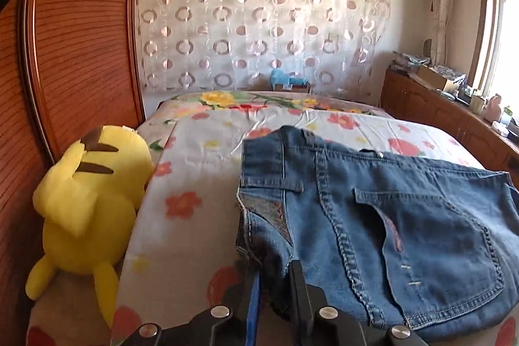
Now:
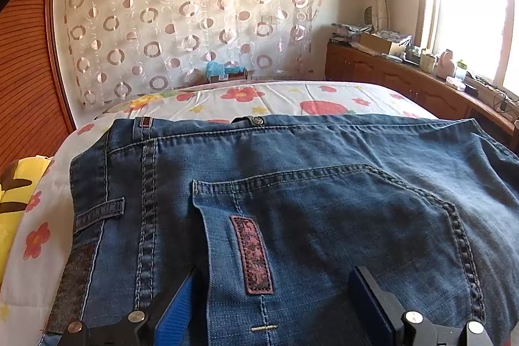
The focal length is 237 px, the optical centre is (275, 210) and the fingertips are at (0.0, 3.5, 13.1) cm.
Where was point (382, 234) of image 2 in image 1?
[451, 235]
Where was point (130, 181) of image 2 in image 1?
[303, 171]
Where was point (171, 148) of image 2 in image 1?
[334, 160]
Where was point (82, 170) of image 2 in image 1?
[257, 148]
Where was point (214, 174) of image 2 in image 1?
[363, 185]
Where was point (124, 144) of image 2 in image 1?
[299, 145]
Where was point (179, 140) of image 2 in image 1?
[338, 156]
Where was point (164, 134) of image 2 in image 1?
[328, 148]
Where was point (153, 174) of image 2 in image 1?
[325, 174]
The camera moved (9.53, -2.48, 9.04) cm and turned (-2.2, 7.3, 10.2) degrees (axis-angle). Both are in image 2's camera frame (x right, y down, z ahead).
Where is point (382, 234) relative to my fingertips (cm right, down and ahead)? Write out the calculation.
Match in image 1: (451, 235)
Lens distortion: too large to triangulate
Depth by eye ≈ 12.6 cm
Right of the camera ≈ 6.2 cm
Down from the camera ≈ 1.4 cm
From the fingertips = (right, down, depth) - fingertips = (6.2, 1.4, 12.6) - (0.0, 3.5, 13.1) = (6.2, -2.1, -0.5) cm
Is that point where the fingertips would close? no
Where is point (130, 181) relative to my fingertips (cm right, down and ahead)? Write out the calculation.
Match in image 1: (303, 171)
Lens distortion: too large to triangulate
Depth by eye ≈ 14.1 cm
Right of the camera ≈ -10.0 cm
Down from the camera ≈ -2.0 cm
From the fingertips = (right, down, depth) - fingertips = (-10.0, -2.0, 14.1) - (0.0, 3.5, 13.1) = (-10.0, -5.5, 1.0) cm
Is that point where the fingertips would close? no
